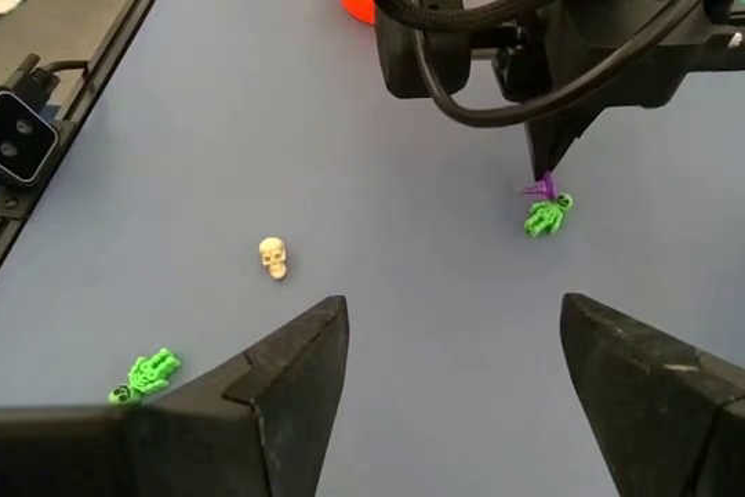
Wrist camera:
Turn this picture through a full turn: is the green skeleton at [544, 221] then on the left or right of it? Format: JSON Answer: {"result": "right"}
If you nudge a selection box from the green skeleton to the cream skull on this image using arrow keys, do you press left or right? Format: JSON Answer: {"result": "left"}
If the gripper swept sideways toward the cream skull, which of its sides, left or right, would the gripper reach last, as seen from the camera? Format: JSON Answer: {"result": "left"}
